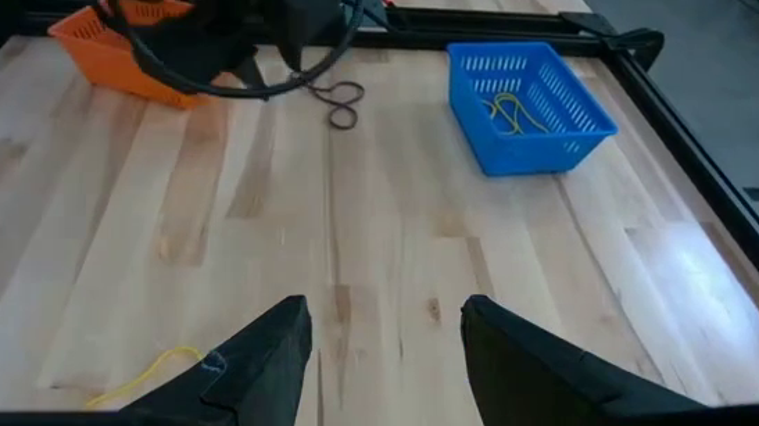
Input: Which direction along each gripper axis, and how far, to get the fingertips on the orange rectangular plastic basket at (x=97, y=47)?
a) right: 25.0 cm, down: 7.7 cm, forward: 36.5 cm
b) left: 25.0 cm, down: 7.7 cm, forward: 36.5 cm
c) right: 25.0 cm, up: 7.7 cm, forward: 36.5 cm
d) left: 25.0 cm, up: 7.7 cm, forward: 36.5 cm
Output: d) left: 25.0 cm, up: 7.7 cm, forward: 36.5 cm
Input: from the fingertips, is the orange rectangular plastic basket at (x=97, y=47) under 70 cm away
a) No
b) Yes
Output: b) Yes
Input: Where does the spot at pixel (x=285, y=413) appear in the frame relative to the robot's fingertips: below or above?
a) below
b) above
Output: a) below
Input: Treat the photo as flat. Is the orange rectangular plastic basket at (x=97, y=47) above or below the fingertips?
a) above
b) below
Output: a) above
